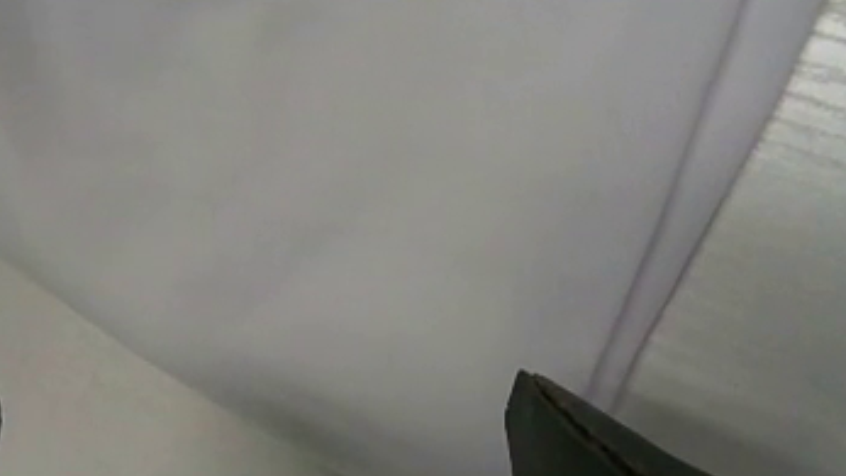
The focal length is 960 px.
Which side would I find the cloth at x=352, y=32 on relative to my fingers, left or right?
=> Pretty sure it's right.
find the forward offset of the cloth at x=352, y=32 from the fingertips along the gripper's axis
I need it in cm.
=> Looks like 9.6 centimetres.
